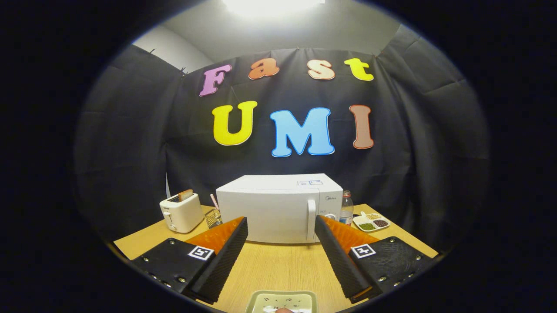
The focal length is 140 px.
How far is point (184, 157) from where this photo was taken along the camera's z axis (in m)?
0.830

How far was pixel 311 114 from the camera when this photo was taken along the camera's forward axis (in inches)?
29.26

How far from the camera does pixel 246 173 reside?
81.2cm

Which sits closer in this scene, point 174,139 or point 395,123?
point 395,123

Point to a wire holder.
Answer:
(213,217)

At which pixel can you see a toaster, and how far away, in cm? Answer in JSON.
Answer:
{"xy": [181, 213], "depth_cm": 43.6}

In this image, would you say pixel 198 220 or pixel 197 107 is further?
pixel 197 107

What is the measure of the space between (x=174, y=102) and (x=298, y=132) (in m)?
1.046

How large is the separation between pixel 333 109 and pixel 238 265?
0.914m

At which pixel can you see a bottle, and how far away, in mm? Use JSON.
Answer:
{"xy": [346, 207], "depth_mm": 399}

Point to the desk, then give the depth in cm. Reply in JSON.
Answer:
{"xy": [279, 264], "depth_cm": 30.5}

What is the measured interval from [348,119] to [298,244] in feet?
2.431

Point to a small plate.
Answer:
(283, 301)

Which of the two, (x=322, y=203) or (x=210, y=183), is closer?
(x=322, y=203)

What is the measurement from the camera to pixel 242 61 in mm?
817

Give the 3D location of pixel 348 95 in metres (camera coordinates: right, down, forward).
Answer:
(0.395, -0.457, 0.704)

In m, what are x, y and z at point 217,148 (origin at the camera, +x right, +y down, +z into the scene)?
(-0.406, -0.095, 0.823)

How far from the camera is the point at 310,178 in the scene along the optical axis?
52.1cm

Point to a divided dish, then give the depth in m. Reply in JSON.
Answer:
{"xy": [370, 221], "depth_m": 0.470}

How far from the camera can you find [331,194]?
0.370 metres

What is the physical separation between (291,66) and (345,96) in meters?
0.425

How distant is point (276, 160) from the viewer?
791mm

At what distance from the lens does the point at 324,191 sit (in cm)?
37.3
